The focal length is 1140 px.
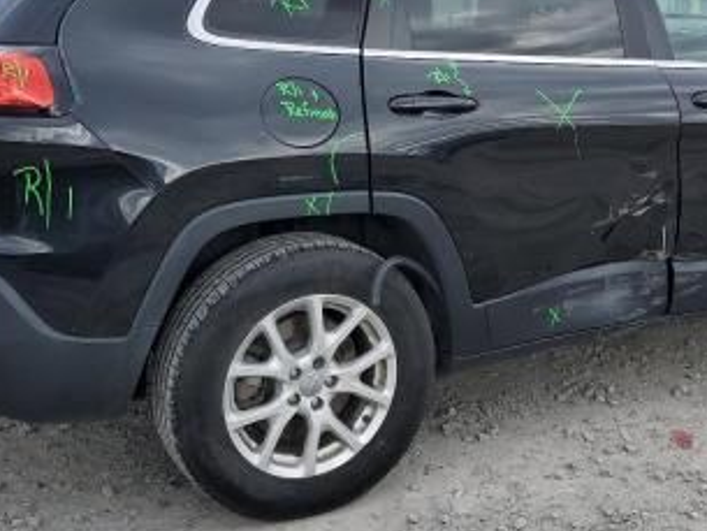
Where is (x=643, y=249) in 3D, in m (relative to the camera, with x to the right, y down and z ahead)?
(0.91, -0.05, 3.53)

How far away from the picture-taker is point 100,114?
112 inches

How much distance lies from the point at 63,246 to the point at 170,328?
351 mm

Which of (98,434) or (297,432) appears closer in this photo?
(297,432)

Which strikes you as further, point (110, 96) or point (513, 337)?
point (513, 337)

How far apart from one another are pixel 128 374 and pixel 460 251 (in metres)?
0.96

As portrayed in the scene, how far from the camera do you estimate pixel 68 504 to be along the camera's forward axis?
3.42 metres

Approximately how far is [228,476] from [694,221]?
1648 millimetres

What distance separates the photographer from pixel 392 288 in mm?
3175

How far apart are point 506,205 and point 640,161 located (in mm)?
493

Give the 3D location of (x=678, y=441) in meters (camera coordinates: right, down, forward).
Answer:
(1.03, 0.56, 3.60)

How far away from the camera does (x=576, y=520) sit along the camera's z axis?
317 cm

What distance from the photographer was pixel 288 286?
3.02 metres

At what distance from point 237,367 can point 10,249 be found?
2.07 ft

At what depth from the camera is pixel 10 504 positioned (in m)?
3.43

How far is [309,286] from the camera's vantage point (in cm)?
304

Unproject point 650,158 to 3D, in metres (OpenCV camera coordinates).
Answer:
(0.92, -0.33, 3.46)

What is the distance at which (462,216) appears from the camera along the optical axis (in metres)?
3.23

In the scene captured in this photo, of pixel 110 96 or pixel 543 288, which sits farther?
pixel 543 288

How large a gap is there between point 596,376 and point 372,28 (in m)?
1.66

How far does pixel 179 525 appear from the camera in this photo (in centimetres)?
327
